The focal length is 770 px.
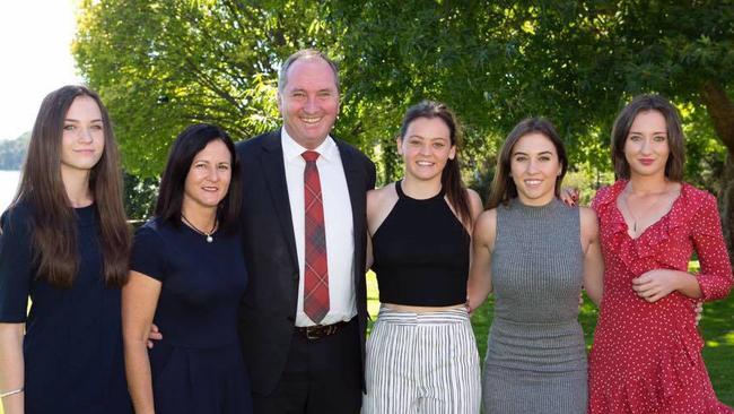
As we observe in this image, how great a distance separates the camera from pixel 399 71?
769 cm

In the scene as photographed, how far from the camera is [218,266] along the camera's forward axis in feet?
11.6

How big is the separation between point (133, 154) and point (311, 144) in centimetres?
1804

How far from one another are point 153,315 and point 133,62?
17.7 meters

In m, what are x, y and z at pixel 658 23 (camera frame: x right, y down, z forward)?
(3.05, -1.92, 8.04)

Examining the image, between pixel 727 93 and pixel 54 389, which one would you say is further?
pixel 727 93

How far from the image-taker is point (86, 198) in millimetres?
3334

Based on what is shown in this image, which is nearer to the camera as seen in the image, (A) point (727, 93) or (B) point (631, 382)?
(B) point (631, 382)

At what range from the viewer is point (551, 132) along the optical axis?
3971mm

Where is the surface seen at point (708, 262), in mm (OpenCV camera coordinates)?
(1629, 267, 3666)

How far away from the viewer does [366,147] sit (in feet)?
63.9

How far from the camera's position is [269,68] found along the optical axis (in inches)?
768

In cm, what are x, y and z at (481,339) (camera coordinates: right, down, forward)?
(148, 171, 993)

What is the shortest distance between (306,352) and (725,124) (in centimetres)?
931

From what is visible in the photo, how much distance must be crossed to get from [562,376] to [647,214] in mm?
890

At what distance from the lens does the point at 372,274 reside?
21438 millimetres

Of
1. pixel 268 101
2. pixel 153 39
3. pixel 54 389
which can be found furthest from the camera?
pixel 153 39

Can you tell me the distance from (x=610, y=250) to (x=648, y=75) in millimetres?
3495

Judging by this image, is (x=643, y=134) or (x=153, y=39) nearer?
(x=643, y=134)

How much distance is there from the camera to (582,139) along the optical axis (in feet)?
26.3

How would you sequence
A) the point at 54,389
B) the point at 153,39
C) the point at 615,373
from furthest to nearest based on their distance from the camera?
the point at 153,39, the point at 615,373, the point at 54,389

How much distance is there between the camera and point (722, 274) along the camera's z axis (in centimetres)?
364

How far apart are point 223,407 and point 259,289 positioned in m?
0.60
